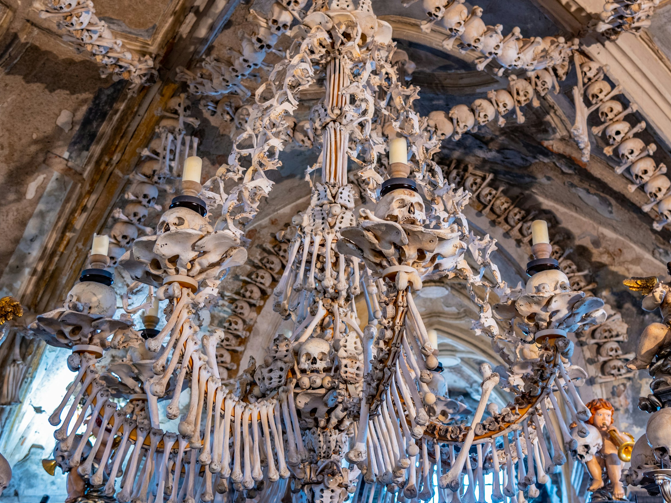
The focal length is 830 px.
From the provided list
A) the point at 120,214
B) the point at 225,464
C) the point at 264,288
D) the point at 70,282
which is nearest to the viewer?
the point at 225,464

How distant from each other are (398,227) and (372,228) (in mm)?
66

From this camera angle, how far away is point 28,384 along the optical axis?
4896mm

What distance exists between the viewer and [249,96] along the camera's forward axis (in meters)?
4.11

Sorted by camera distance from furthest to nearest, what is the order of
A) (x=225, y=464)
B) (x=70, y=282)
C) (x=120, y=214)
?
(x=70, y=282), (x=120, y=214), (x=225, y=464)

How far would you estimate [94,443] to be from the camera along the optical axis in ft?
8.01

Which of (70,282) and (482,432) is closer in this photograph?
(482,432)

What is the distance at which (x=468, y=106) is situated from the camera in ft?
15.0

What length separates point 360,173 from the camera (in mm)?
2747

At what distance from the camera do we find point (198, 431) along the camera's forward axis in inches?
87.1

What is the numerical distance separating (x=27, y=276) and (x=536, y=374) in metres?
3.31

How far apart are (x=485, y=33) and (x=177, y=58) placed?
5.62ft

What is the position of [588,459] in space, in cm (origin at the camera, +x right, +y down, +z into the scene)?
(71, 58, 229)

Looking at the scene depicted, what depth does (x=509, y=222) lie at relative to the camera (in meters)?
5.56

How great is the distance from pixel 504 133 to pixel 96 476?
351cm

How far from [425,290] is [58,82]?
3.92 m

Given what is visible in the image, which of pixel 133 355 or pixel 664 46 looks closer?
pixel 133 355

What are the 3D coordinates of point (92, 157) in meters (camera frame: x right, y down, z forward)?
(-1.35, -0.52, 4.68)

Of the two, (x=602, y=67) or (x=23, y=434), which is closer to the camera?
(x=602, y=67)

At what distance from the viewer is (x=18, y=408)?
4.94 m

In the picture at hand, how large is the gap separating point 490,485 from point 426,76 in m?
3.01

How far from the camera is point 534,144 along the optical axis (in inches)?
198

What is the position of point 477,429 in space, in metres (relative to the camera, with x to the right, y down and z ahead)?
(0.42, 0.53, 2.45)
